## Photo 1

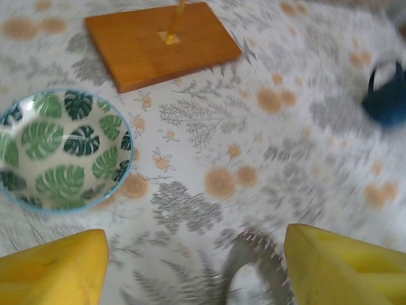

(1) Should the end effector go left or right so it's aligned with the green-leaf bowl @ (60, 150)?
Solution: left
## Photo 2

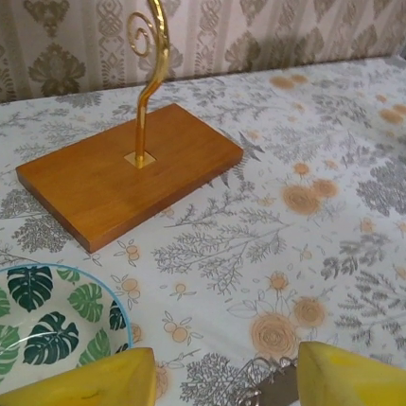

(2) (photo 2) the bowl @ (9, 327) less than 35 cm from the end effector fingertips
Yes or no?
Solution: yes
